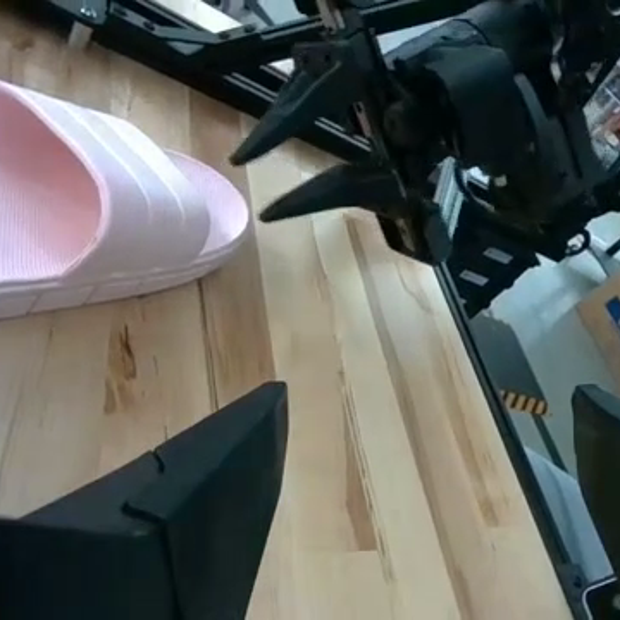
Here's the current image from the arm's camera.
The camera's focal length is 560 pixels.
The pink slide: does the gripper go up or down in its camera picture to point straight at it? up
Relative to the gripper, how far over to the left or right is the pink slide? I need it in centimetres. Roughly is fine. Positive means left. 17
